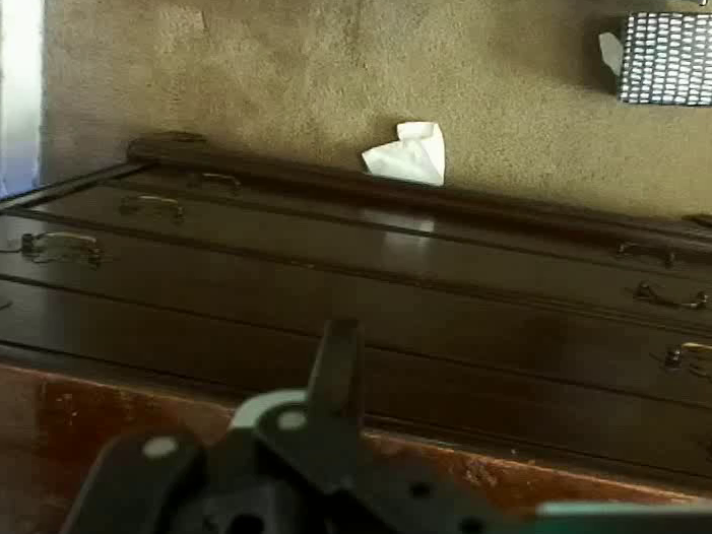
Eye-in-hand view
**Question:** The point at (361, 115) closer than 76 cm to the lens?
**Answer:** No

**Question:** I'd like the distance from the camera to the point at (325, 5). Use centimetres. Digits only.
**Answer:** 110.7

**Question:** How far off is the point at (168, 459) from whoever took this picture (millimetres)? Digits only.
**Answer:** 108

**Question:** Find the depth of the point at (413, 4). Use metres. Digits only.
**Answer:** 1.080

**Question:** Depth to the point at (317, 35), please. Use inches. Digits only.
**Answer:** 44.2

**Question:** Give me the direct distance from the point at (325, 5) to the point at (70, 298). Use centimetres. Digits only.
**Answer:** 69.6

